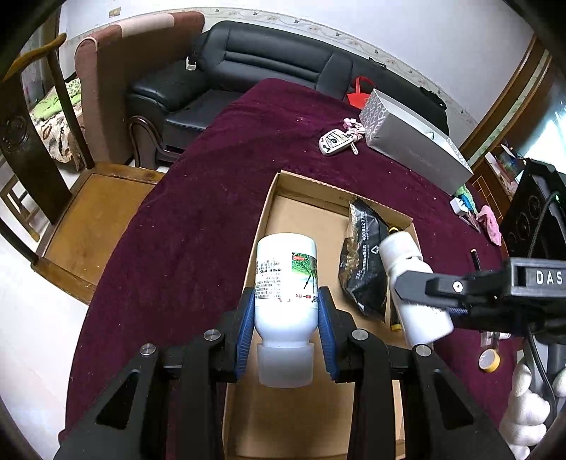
Operator: How far into the scene is pixel (178, 97), counting from the camera?
Robot: 82.1 cm.
Operator: Which is the far one, pixel (460, 296) or pixel (215, 221)?
Robot: I think pixel (215, 221).
Operator: Quick one: depth of pixel (399, 250)?
Robot: I'd say 14.5 cm.
